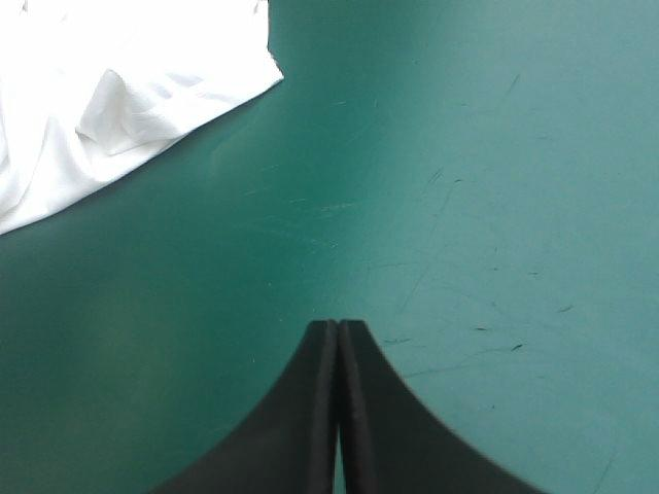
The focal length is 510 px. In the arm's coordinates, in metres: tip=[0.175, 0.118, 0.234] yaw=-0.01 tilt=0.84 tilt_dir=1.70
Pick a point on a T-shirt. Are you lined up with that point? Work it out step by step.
T-shirt: pixel (123, 104)
Where the gripper would land, going straight down: (375, 421)
Error right in the image ≈ -0.152 m
Error up in the image ≈ 0.184 m
Image right, in the arm's axes = (cos(yaw), sin(yaw)) = (cos(-0.01), sin(-0.01)) = (1.000, -0.010)
Image up, in the arm's axes = (-sin(yaw), cos(yaw)) = (0.010, 1.000)
Move = error right × image right + error up × image up = -0.152 × (1.000, -0.010) + 0.184 × (0.010, 1.000) = (-0.150, 0.186) m
Target = tip + move = (0.175, 0.118) + (-0.150, 0.186) = (0.025, 0.304) m
Length of the move = √((-0.150)² + 0.186²) = 0.239 m
Lined up (within 0.02 m)? 0.239 ≥ 0.02, so no
